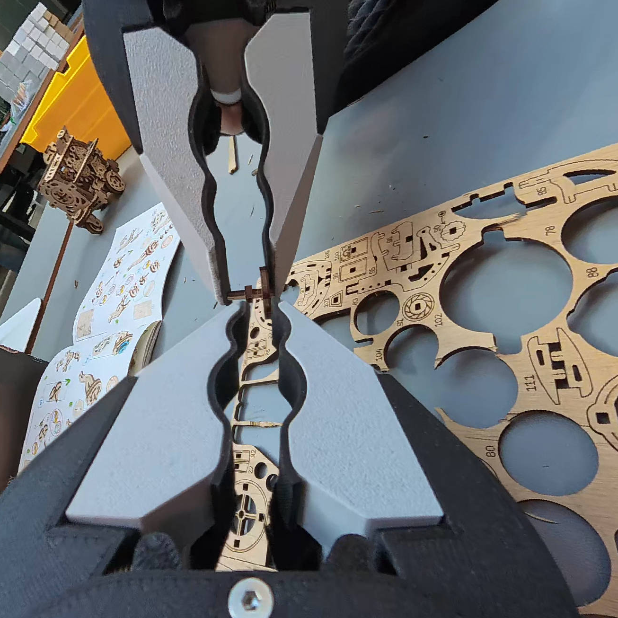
Measure the straight-line distance from the grey table at (x=497, y=89) to the open instruction booklet at (x=123, y=305). Roughly 29.4 centimetres.
Measure the straight-line distance from pixel (x=503, y=83) to the laser-cut plywood sheet at (x=549, y=331). Roughly 14.0 centimetres.
Measure the straight-line distance from pixel (x=560, y=83) to pixel (x=374, y=254). Roughly 10.8 centimetres.
Measure the straight-line distance from pixel (x=91, y=298) to the built wooden model at (x=79, y=182). Roughly 15.9 centimetres.
Measure the straight-line distance from pixel (x=127, y=11) to pixel (x=24, y=196). Roughly 314.7 centimetres.
Which is at a greater distance from the camera, the open instruction booklet at (x=123, y=305) or the built wooden model at (x=79, y=182)? The built wooden model.
Depth to the grey table at (x=497, y=89), please. Roughly 21.2 centimetres.
